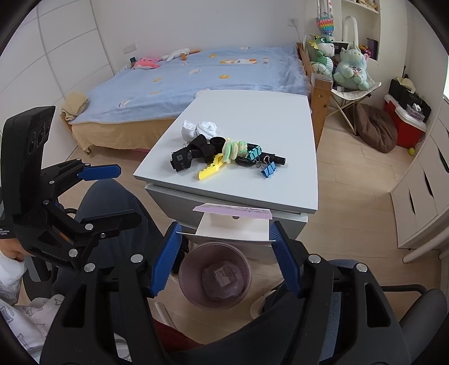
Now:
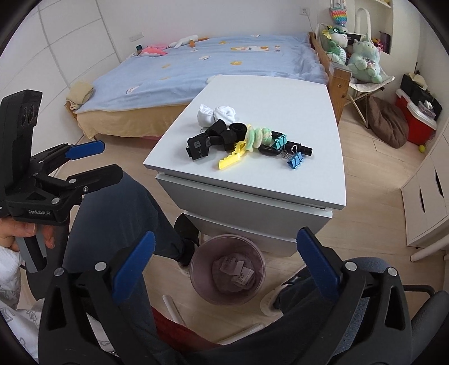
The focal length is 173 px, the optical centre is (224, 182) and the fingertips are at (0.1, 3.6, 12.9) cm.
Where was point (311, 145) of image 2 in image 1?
[284, 155]
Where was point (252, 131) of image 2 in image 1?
[228, 144]
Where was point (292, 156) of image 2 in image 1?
[266, 166]
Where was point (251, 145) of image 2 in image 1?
[227, 157]
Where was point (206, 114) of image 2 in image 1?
[189, 129]
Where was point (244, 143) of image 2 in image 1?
[222, 155]
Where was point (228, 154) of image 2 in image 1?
[207, 166]
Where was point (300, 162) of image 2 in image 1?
[274, 171]
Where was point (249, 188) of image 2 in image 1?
[227, 196]
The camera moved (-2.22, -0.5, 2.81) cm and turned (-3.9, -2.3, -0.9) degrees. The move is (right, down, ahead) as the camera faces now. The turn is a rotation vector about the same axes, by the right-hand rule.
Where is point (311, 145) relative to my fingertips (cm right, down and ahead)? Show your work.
Same point in image 1: (284, 155)
Lens distortion: too large to triangulate
Depth by eye ≈ 26.1 cm
Right of the camera ≈ 14.6 cm
Down from the camera ≈ -6.1 cm
From the fingertips = (right, down, depth) - fingertips = (14.6, -6.1, 26.1) - (0.1, 3.6, 12.9) = (14.5, -9.7, 13.2) cm
Between the fingers? no
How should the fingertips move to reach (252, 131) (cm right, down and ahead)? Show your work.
Same point in image 1: (228, 144)
Lens distortion: small
Corrected for the turn = (228, 144) rotated by (3.9, 2.3, 0.9) degrees = (236, 131)
Parallax in x = 236 - 252 = -16 px
Pixels from centre = 236 - 224 = 12 px
Depth = (focal length × move right - pixels from centre × move ahead) / parallax = (173 × (-2.22) - 12 × 2.81) / (-16) = (-384.06 - 33.72) / (-16) = -417.78 / (-16) = 26.1 cm
Right of the camera ≈ 4.3 cm
Down from the camera ≈ -7.9 cm
From the fingertips = (right, down, depth) - fingertips = (4.3, -7.9, 26.1) - (0.1, 3.6, 12.9) = (4.2, -11.5, 13.2) cm
Between the fingers? no
